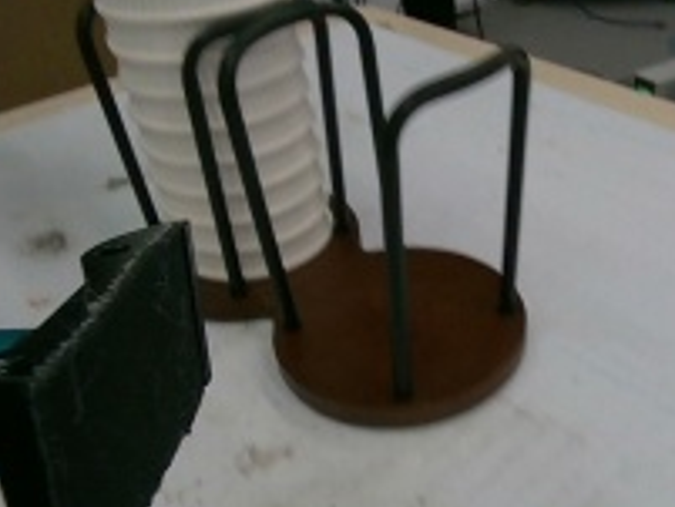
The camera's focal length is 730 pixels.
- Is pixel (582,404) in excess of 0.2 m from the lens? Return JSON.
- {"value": true}
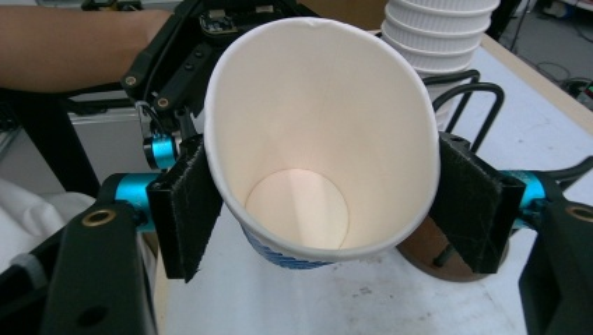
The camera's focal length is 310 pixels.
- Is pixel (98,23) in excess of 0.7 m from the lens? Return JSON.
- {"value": false}
